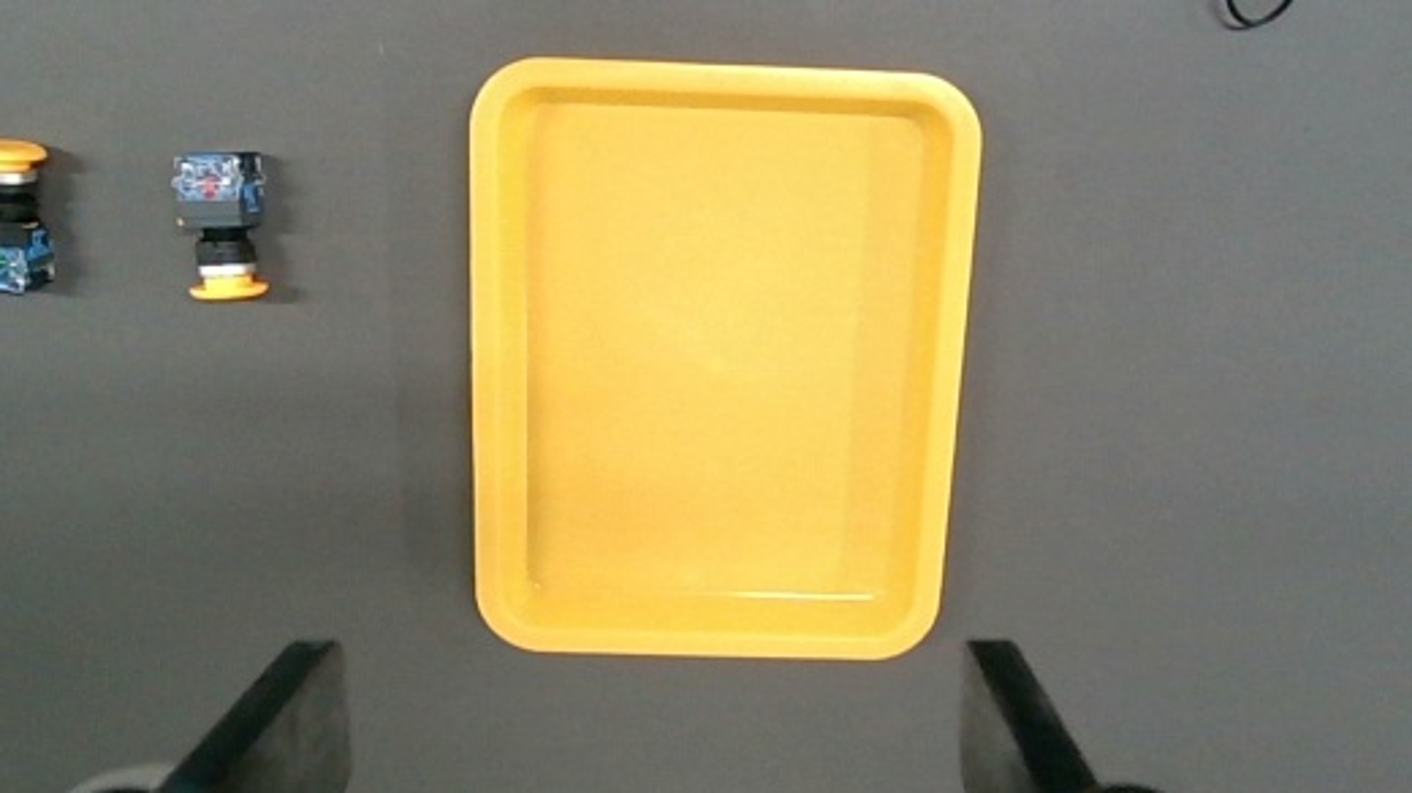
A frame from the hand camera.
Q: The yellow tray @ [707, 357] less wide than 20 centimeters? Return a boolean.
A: false
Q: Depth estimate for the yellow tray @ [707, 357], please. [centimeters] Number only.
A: 59.8
